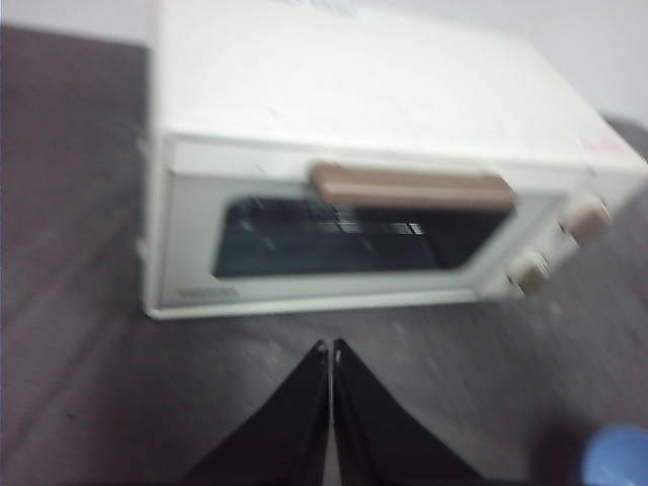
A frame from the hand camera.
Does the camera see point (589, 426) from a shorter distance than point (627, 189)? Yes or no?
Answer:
no
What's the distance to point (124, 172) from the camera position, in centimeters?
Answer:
approximately 46.4 cm
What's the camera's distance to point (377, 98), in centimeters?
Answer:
approximately 29.7 cm
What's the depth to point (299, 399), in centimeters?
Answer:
approximately 8.9 cm
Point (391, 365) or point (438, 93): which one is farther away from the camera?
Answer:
point (391, 365)
